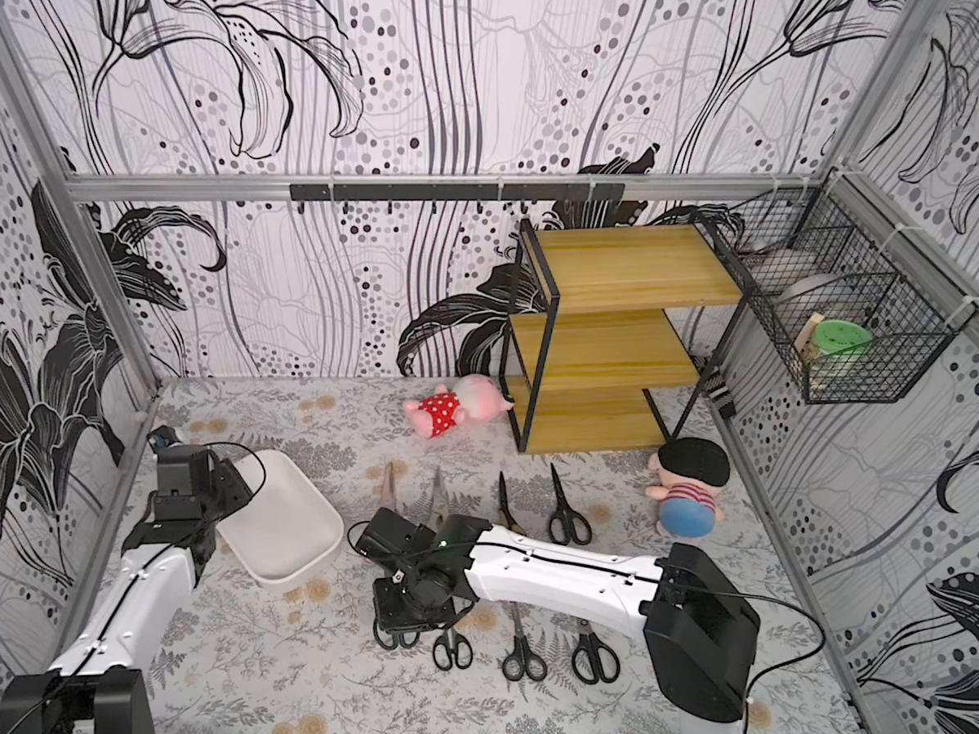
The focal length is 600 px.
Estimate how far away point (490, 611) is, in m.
0.92
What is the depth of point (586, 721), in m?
0.82
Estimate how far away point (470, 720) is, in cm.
82.4
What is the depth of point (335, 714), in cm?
82.7
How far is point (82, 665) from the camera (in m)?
0.45
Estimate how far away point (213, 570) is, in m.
0.97
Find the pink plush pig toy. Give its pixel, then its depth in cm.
(476, 397), 111.8 cm
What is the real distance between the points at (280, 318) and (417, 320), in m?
0.27
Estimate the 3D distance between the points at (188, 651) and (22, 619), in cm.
24.6
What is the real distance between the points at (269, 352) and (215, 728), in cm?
70.2
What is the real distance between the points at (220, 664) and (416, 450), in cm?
49.2
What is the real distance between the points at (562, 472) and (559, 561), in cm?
56.7
